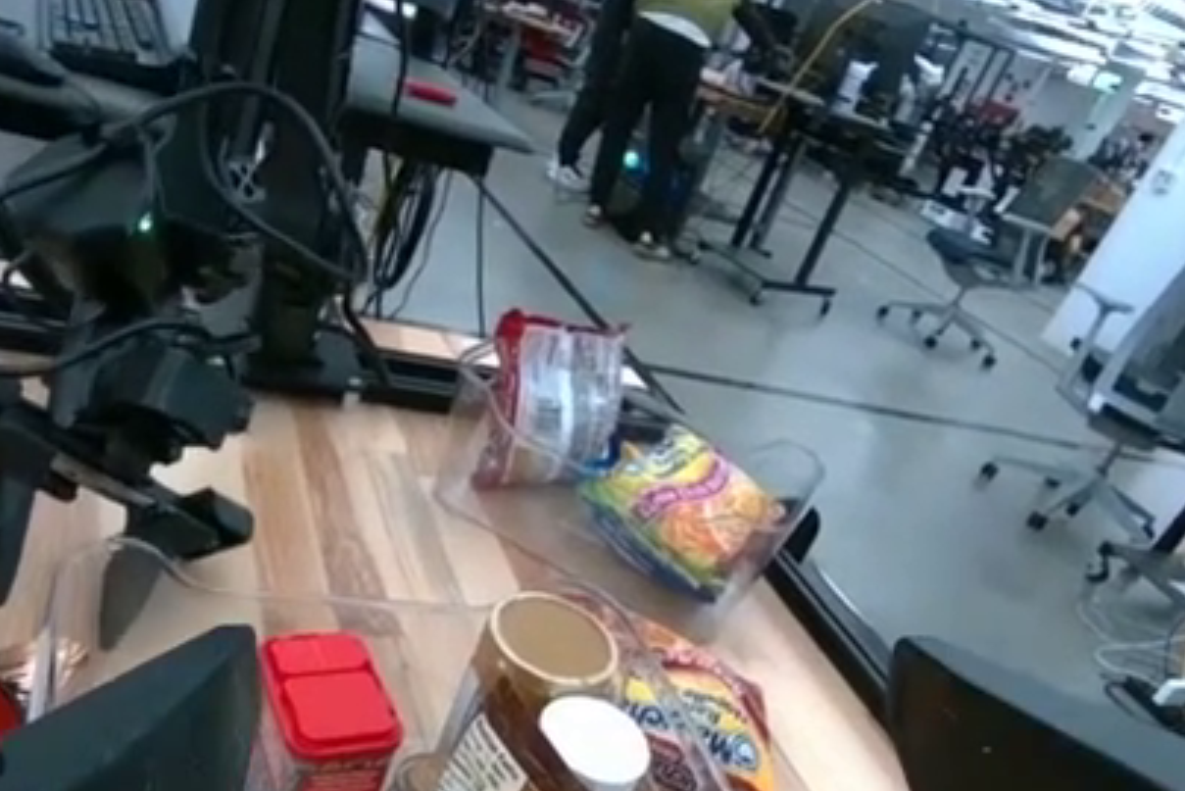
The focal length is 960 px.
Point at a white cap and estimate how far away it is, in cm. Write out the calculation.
Pixel: (592, 730)
Edges: (560, 697), (636, 783)
Span in pixels = sqrt((636 - 560)**2 + (783 - 697)**2) = 115 px
Real span ~ 4.5 cm
Distance = focal length * real span / span in pixels = 960 * 4.5 / 115 = 37.6 cm
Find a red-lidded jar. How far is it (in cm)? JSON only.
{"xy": [330, 724], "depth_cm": 36.8}
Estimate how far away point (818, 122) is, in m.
4.874
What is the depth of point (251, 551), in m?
0.585
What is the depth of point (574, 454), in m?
0.729
